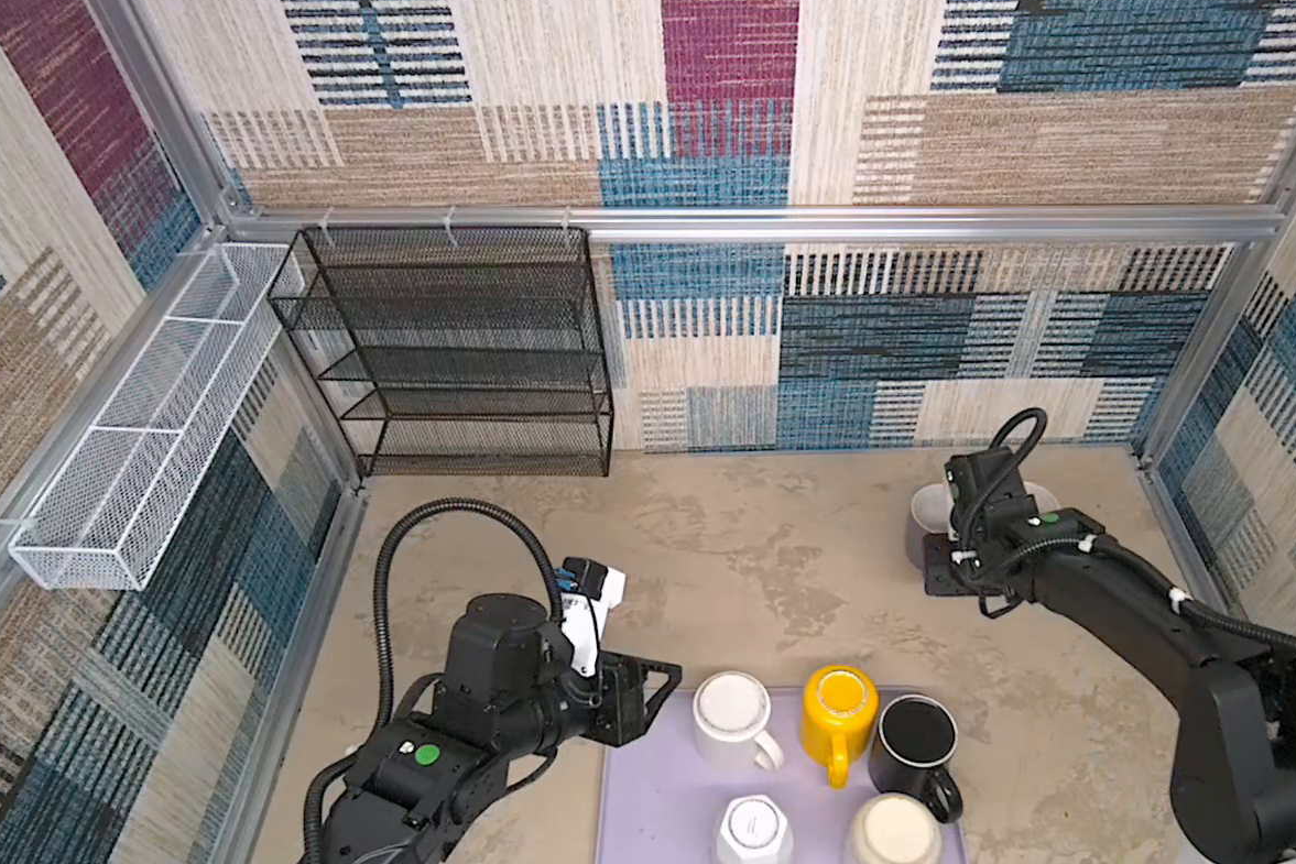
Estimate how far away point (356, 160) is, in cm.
91.5
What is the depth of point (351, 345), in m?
1.078
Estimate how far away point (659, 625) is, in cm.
105.7
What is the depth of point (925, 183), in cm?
95.7
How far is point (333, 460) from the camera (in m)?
1.220
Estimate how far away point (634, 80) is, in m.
0.853
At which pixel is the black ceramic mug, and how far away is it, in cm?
(916, 734), 84.8 cm
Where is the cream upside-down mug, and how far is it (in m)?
(895, 839), 0.788 m
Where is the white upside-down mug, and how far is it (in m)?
(730, 712), 0.886 m
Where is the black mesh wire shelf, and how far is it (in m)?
(438, 350), 1.126 m
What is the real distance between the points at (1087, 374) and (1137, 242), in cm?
20.9
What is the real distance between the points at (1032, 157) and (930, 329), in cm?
24.8
